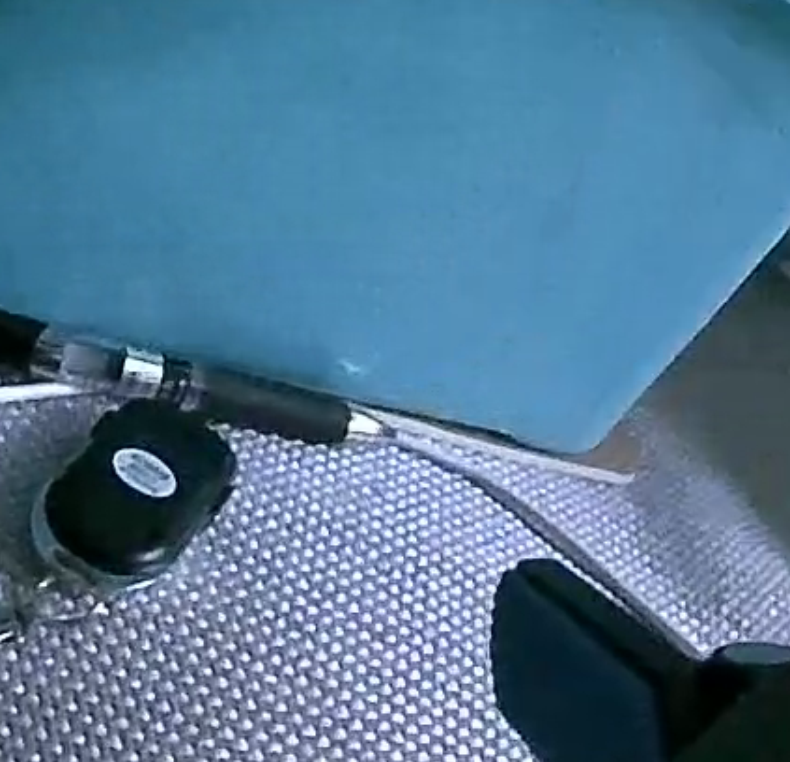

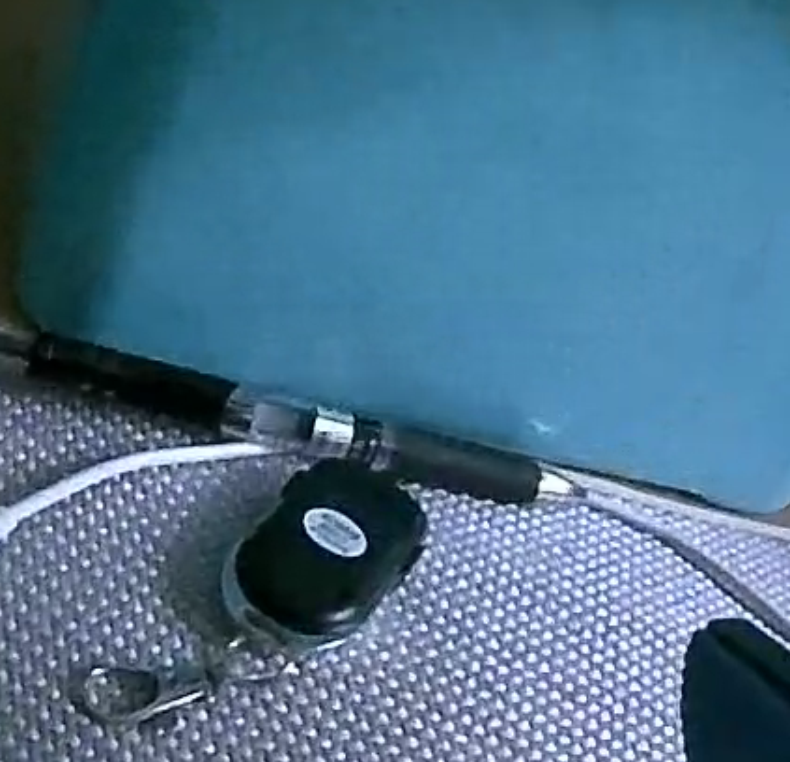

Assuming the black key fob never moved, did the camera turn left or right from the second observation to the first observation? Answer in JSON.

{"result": "right"}

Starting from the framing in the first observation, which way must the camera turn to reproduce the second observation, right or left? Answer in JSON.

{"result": "left"}

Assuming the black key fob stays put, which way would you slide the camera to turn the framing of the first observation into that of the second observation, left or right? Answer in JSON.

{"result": "left"}

